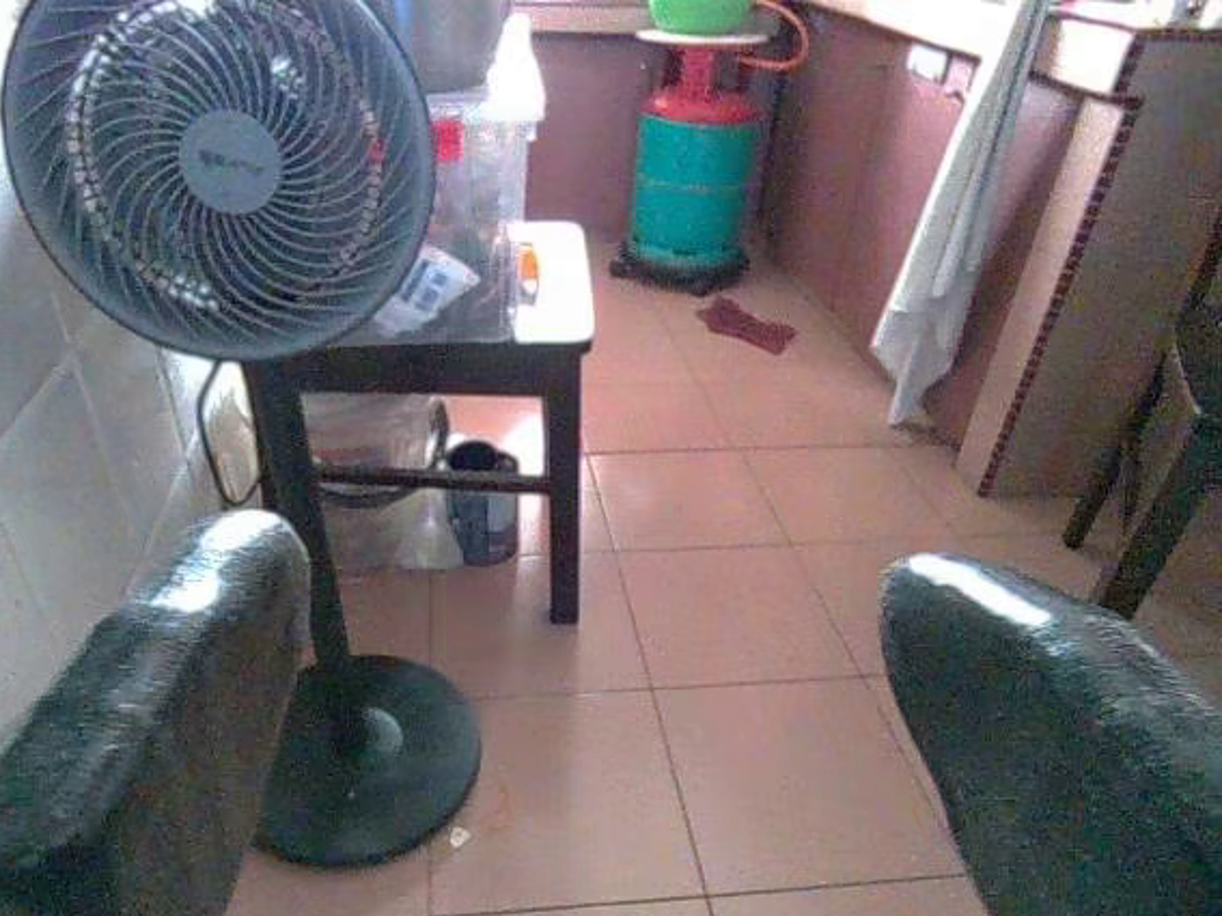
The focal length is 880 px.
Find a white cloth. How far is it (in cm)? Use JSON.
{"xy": [917, 335], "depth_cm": 148.0}
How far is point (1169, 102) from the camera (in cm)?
109.4
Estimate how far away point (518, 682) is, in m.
1.07
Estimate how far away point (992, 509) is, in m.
1.39
